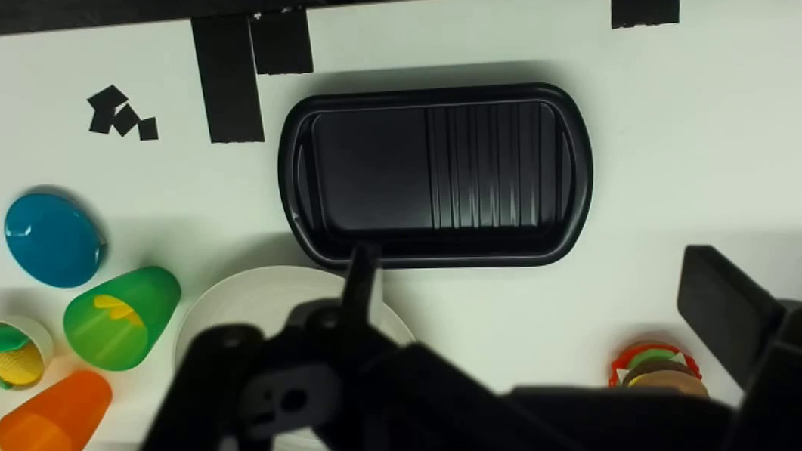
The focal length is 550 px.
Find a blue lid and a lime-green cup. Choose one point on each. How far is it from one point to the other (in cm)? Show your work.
Blue lid: at (53, 239), depth ≈ 53.4 cm
Lime-green cup: at (117, 316), depth ≈ 47.1 cm
Gap across the image ≈ 11.4 cm
Depth gap = 53.4 - 47.1 = 6.3 cm
Total distance = sqrt(gap across the image^2 + depth gap^2) = sqrt(11.4^2 + 6.3^2) = 13.0 cm
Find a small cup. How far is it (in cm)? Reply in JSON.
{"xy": [3, 366], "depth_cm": 52.6}
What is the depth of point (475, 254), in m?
0.473
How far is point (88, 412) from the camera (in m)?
0.546
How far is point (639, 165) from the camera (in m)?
0.460
